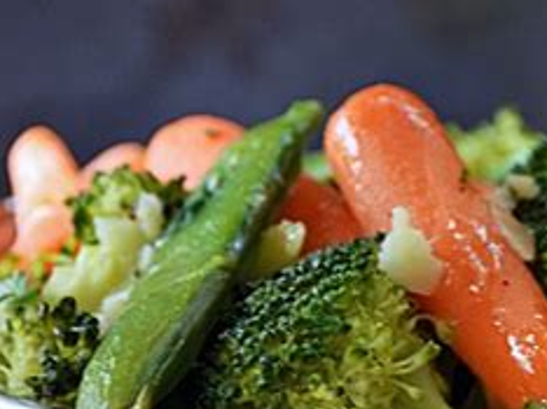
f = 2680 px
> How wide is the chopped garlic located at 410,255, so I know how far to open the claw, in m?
Roughly 0.008 m.
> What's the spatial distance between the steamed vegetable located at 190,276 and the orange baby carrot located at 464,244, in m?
Close to 0.042 m.
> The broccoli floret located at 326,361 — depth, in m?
Roughly 0.376 m from the viewpoint.
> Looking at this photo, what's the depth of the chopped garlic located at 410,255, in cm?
Roughly 39.4 cm.
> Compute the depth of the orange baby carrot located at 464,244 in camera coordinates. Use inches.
Estimated at 15.9 in.
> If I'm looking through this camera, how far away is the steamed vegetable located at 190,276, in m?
Maybe 0.390 m.
